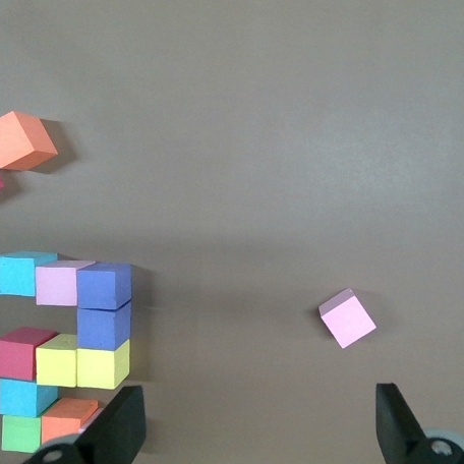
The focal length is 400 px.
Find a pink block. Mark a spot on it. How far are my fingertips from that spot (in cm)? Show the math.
Where the fingertips would meet: pixel (261, 389), depth ~ 16.4 cm
Pink block: pixel (344, 315), depth ~ 57.8 cm
Ahead = object depth - fingertip depth = 57.8 - 16.4 = 41.4 cm
Right of the fingertips ~ 9.5 cm
Down from the fingertips ~ 4.3 cm
Total distance = sqrt(ahead**2 + right**2 + down**2) = sqrt(41.4**2 + 9.5**2 + 4.3**2) = 42.7 cm
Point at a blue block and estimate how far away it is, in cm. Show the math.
Position in the image: (23, 399)
Edges: (25, 417), (29, 381)
Size in the image = sqrt((29 - 25)**2 + (417 - 381)**2) = 36 px
True size ~ 5.8 cm
Depth = focal length * true size / size in the image = 400 * 5.8 / 36 = 64.4 cm
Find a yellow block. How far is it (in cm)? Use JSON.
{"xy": [103, 368], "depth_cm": 59.9}
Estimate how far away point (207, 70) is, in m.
0.600
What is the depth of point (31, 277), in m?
0.580
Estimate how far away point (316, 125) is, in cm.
60.7
